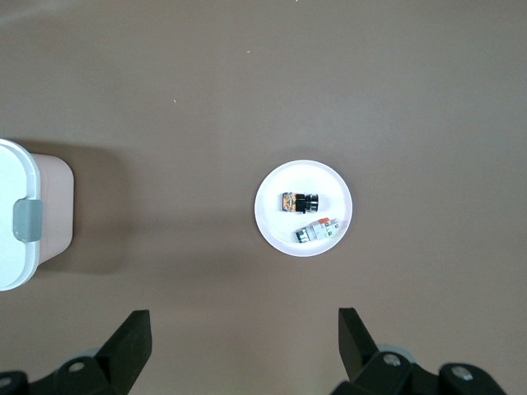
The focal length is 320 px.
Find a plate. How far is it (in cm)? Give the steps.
Location: (272, 215)
Endpoints: (254, 208), (352, 208)
Apparent size = 352 - 254 = 98 px
True size ≈ 18.7 cm
Depth = focal length × true size / apparent size = 320 × 18.7 / 98 = 61.1 cm
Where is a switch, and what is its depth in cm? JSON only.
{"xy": [299, 202], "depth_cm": 59.9}
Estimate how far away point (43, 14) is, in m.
0.600
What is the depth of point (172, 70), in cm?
60.4
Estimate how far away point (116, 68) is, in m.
0.606
